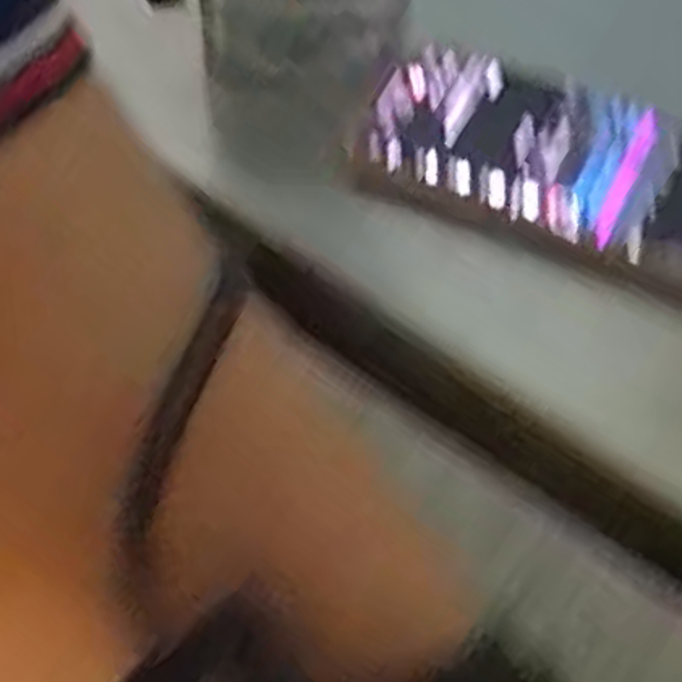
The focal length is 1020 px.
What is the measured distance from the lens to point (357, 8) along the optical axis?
426 millimetres

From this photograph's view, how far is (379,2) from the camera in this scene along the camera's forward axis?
1.390 feet

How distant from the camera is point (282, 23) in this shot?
1.442 feet

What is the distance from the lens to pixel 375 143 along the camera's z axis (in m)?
0.410
